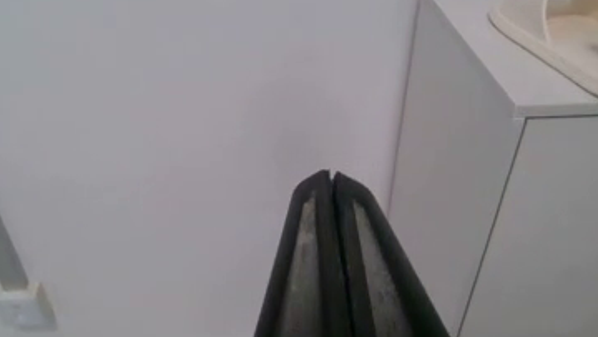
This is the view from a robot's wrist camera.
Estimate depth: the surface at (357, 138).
~0.624 m.
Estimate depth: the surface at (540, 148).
~0.344 m.
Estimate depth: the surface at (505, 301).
~0.433 m.
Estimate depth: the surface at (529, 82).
~0.355 m.
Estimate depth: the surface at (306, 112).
~0.600 m.
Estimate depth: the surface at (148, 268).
~0.709 m.
